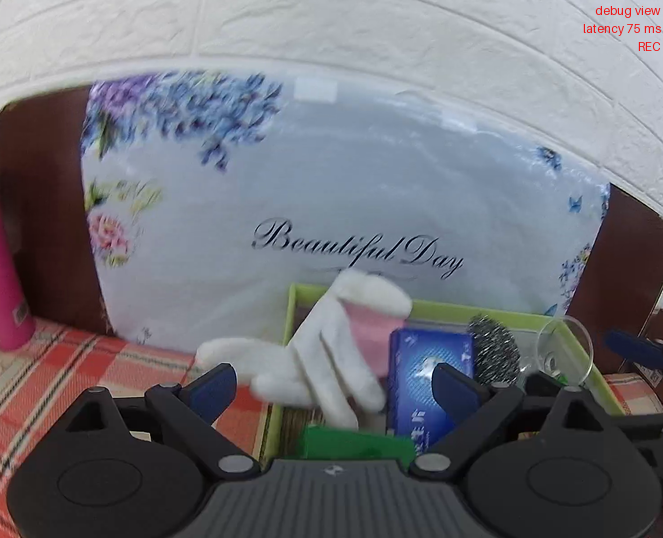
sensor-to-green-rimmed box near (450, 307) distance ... 11.0 in.
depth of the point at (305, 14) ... 7.9 in.
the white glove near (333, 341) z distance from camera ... 7.9 in.
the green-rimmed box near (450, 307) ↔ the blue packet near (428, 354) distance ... 3.3 in.
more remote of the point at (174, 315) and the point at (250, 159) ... The point at (174, 315).
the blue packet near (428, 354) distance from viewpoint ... 8.3 in.
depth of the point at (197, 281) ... 10.6 in.
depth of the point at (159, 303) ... 11.0 in.
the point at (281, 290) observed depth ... 11.0 in.
